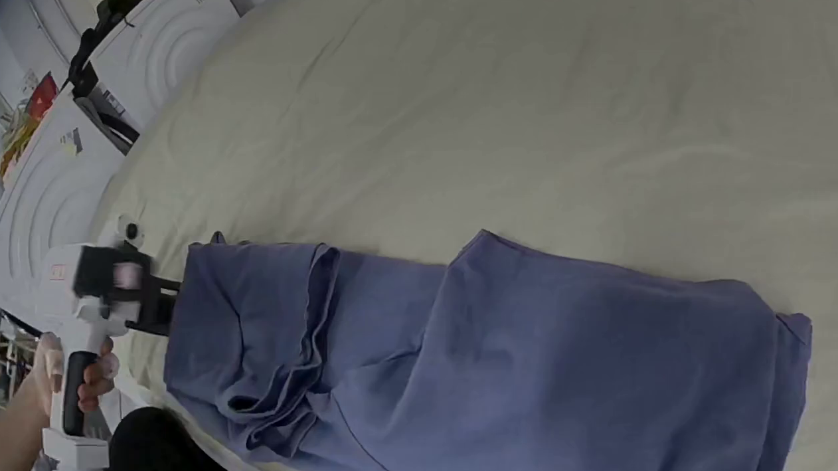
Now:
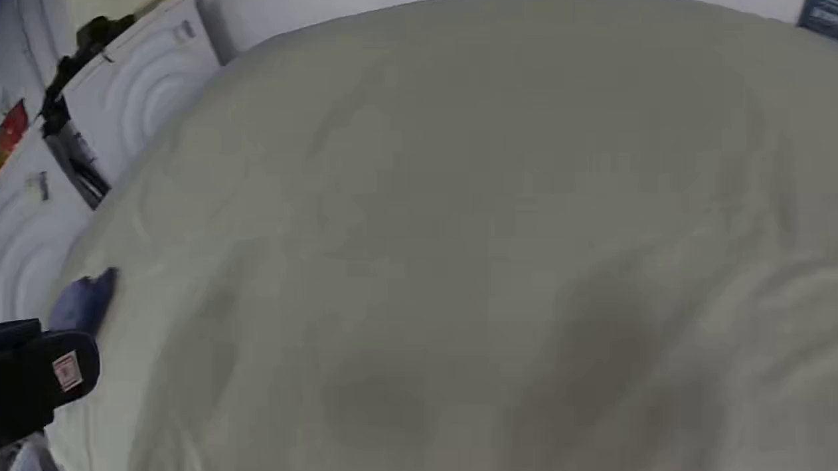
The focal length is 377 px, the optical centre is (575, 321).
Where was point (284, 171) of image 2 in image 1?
[284, 98]
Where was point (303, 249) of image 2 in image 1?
[290, 151]
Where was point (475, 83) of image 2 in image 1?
[440, 15]
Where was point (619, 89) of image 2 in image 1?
[558, 9]
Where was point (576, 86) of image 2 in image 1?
[521, 10]
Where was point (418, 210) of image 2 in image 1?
[371, 114]
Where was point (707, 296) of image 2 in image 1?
[572, 159]
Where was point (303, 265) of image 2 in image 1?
[288, 162]
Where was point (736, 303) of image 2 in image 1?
[597, 164]
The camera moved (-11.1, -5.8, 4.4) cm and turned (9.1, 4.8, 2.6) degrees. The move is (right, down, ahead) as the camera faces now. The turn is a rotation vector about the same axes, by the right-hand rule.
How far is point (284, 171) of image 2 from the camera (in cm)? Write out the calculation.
In image 1: (284, 98)
Lens distortion: too large to triangulate
Depth ≈ 29.2 cm
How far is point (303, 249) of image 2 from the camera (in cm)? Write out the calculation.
In image 1: (290, 151)
Lens distortion: too large to triangulate
Depth ≈ 24.3 cm
